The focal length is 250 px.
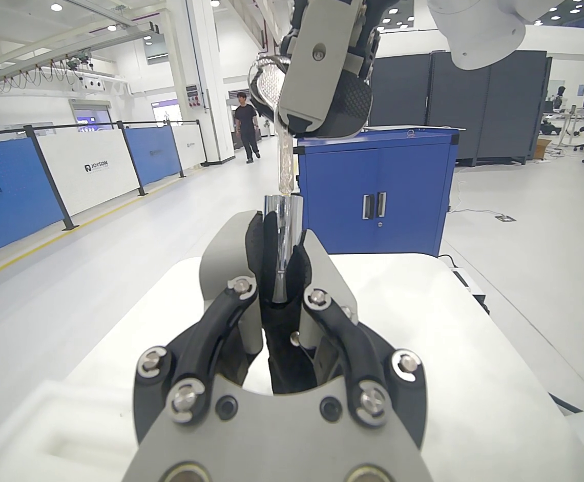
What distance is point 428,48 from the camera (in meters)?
4.021

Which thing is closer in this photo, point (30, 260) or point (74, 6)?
point (30, 260)

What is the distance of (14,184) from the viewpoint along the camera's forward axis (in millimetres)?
2143

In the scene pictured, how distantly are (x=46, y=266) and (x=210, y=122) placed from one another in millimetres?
4754

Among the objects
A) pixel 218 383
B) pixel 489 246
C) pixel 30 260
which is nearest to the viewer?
pixel 218 383

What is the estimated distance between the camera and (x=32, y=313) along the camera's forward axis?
4.468 ft

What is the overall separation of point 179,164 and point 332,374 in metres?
5.807

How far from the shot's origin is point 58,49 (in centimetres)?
410.5

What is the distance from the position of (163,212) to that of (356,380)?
11.128 feet

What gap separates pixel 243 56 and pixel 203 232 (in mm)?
6034

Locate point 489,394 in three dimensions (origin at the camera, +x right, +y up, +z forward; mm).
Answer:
(218, -169, 264)

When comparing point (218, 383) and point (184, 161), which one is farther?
point (184, 161)

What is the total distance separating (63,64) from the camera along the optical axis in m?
4.357

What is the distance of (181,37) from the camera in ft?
14.241

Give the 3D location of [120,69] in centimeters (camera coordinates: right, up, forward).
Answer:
(-405.8, 406.2, 528.8)

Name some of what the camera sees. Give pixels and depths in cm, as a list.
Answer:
- key [286,165]: 11.3 cm
- lock [288,212]: 10.8 cm

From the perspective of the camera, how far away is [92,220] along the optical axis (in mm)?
2970

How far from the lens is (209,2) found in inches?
162.10
